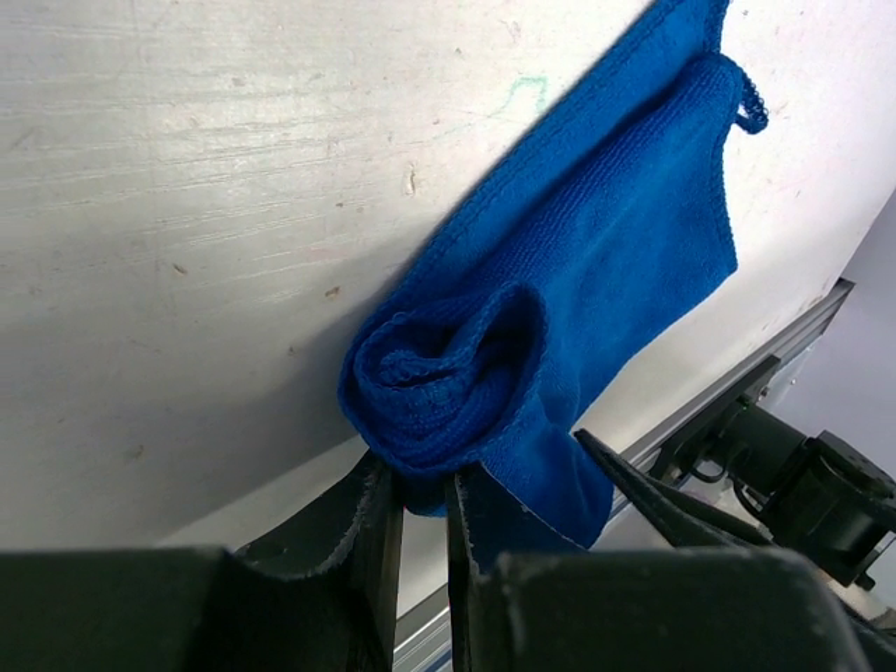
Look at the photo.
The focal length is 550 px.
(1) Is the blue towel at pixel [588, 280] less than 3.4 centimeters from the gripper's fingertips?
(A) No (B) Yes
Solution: A
